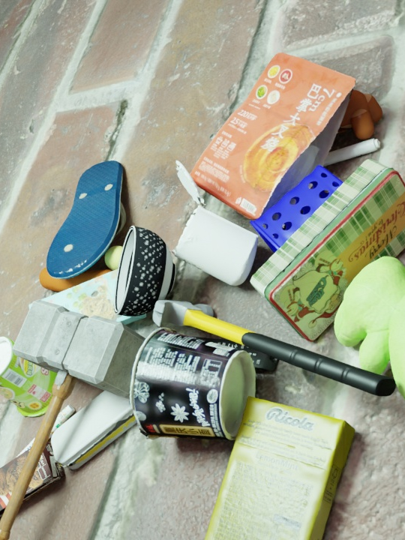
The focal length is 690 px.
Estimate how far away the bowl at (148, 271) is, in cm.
92.0
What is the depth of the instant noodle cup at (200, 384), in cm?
81.5
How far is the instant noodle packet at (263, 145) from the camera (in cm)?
94.3
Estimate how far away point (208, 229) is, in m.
0.881
